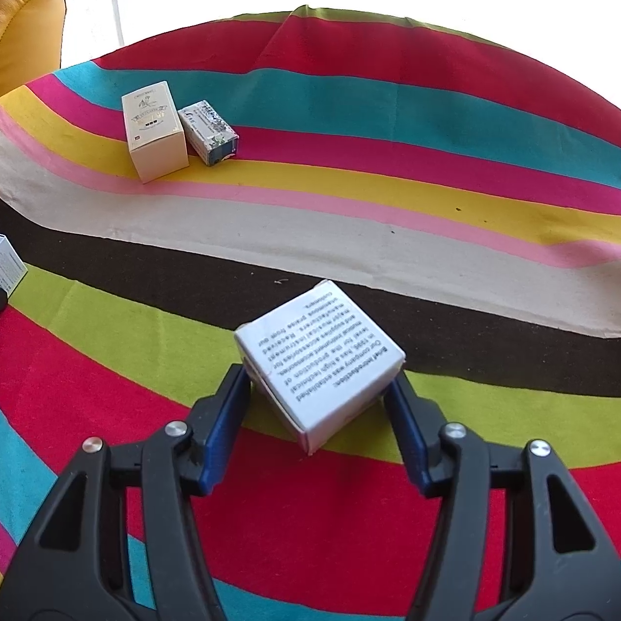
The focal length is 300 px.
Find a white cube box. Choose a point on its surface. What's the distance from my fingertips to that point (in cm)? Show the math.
Where the fingertips would meet: at (319, 380), depth: about 12.9 cm
White cube box: at (321, 361), depth: about 9.3 cm
Ahead = object depth - fingertip depth = 9.3 - 12.9 = -3.6 cm
Right of the fingertips: about 0.0 cm
Down from the fingertips: about -1.6 cm
Total distance = sqrt(ahead^2 + right^2 + down^2) = sqrt((-3.6)^2 + 0.0^2 + (-1.6)^2) = 3.9 cm
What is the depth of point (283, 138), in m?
0.244
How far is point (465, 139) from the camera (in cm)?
22.3
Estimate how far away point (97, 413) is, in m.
0.111
